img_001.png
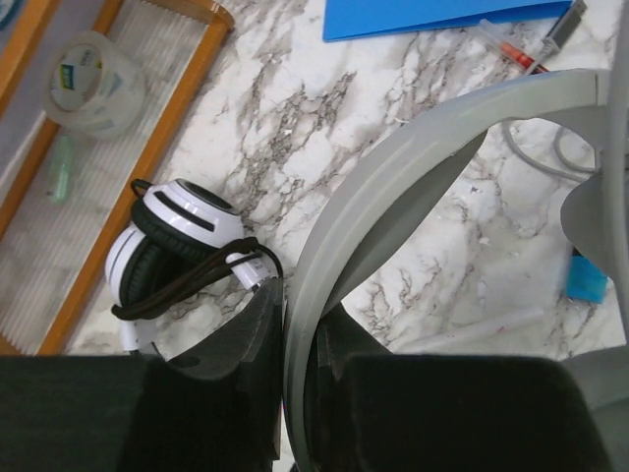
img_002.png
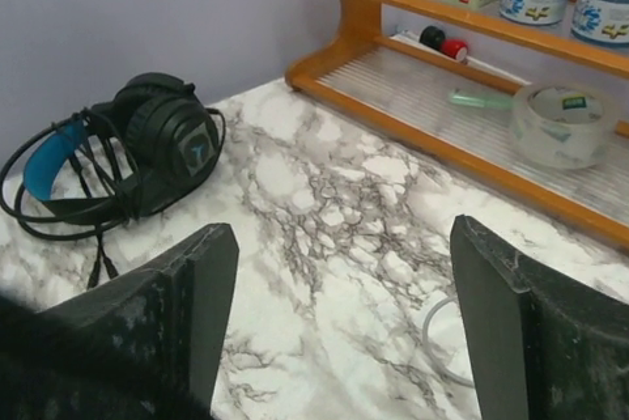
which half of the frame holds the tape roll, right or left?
right
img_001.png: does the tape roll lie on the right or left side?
left
